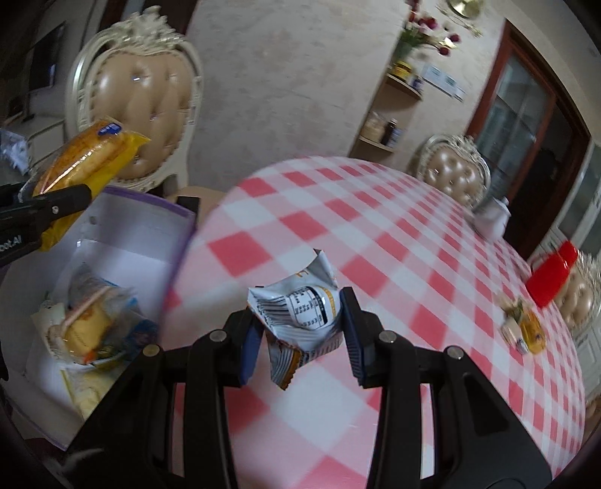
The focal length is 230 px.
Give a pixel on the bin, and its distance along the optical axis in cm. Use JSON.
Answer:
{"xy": [150, 241], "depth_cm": 29.2}

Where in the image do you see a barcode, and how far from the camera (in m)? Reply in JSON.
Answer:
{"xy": [274, 308], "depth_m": 0.095}

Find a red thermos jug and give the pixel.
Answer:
[552,275]

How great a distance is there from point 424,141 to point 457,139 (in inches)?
9.39

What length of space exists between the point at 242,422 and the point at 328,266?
0.12m

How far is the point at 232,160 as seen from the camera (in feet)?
3.66

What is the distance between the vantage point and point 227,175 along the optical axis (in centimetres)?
116.8

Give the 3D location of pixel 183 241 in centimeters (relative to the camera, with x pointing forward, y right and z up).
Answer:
(22.9, -13.2, -0.7)

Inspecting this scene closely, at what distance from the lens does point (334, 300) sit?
0.335ft

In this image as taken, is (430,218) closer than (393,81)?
Yes

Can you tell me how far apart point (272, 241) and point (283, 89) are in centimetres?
90.0

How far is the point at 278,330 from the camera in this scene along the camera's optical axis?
0.09 metres

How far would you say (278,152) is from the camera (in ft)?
3.48

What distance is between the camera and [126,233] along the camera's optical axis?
0.28m

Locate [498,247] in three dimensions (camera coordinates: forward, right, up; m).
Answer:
(0.648, 0.740, -0.049)

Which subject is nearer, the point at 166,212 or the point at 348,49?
the point at 166,212

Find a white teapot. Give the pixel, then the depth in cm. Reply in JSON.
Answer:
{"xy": [492, 216], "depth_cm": 56.6}

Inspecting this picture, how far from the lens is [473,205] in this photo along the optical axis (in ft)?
3.90

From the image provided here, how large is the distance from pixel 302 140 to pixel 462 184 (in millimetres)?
1020

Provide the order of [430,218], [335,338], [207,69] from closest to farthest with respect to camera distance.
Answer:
[335,338], [430,218], [207,69]

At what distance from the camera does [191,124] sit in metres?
0.68
